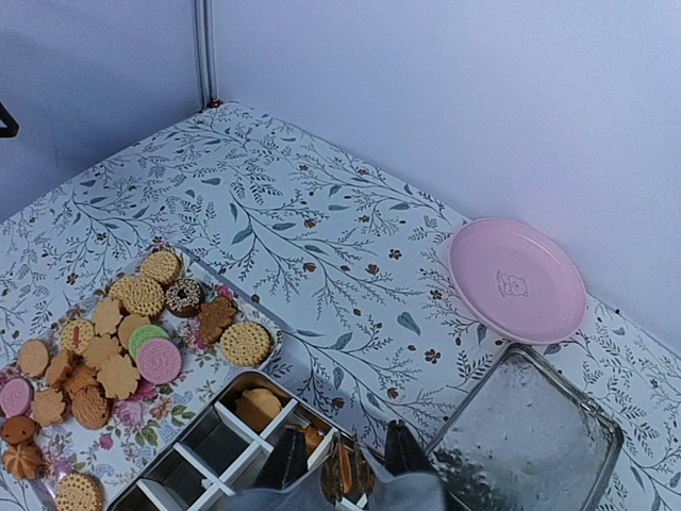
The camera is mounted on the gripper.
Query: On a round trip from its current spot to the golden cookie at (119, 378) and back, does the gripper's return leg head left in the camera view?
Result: No.
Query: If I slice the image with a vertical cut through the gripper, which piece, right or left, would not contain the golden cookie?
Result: Right.
